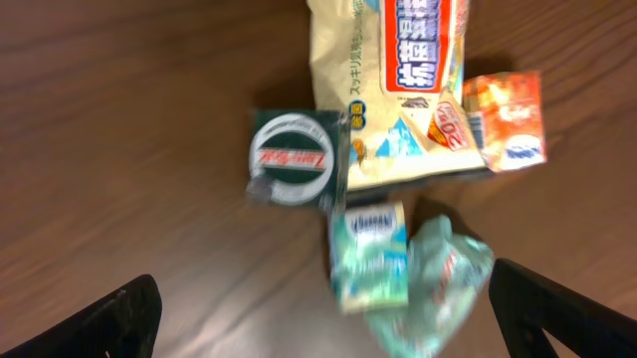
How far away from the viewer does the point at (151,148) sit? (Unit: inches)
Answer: Around 8.6 inches
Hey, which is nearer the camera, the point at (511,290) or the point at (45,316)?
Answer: The point at (511,290)
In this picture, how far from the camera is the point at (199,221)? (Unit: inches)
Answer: Around 9.0 inches
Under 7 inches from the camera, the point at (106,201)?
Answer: No
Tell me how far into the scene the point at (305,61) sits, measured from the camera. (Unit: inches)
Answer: Around 9.2 inches
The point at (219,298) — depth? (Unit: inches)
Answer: Around 9.3 inches
